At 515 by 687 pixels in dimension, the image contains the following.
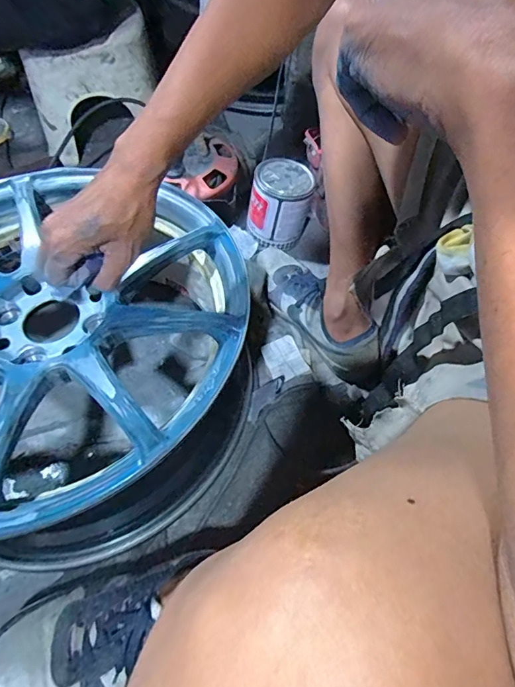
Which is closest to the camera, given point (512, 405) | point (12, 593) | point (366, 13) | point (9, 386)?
point (512, 405)

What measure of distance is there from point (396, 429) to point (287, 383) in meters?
0.29

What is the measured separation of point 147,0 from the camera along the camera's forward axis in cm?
106.2

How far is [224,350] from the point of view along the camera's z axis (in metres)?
0.47

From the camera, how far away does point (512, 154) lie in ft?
0.32

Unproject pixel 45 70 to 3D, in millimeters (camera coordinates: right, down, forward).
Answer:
(-356, -464, 716)

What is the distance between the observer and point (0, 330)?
503 millimetres

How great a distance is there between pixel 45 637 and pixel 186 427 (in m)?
0.23

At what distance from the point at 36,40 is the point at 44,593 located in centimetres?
74.8

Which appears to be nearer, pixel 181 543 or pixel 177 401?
pixel 181 543

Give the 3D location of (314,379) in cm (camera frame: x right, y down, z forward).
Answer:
(9.0, 4.9, 67.5)

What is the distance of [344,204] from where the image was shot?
0.54 meters

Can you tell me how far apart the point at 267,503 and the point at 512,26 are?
55.9 centimetres

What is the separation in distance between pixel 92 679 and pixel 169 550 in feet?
0.41

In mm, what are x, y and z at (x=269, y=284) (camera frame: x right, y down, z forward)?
(21, -97, 690)

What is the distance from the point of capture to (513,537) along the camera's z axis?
103 millimetres

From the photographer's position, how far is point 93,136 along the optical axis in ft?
2.88

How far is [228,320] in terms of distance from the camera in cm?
46.8

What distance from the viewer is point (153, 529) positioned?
56.0 cm

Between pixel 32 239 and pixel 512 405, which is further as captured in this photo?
pixel 32 239

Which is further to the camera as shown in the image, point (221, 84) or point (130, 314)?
point (130, 314)

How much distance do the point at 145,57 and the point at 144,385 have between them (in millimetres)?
602

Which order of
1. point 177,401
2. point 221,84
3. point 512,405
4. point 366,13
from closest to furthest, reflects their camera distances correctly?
point 512,405 → point 366,13 → point 221,84 → point 177,401
